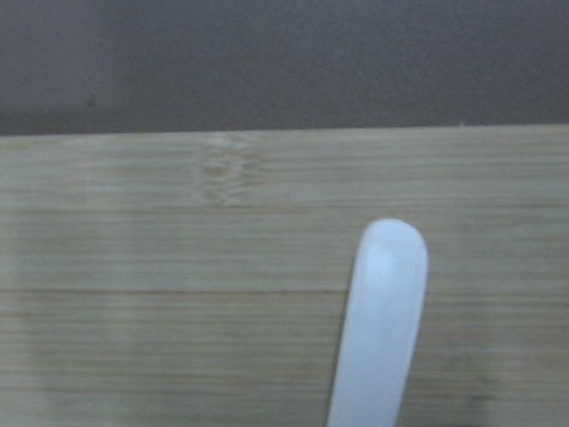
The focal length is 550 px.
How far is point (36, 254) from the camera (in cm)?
14.4
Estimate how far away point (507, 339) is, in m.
0.135
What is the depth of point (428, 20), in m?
0.148
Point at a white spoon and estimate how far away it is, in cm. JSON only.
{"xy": [385, 299], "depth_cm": 13.0}
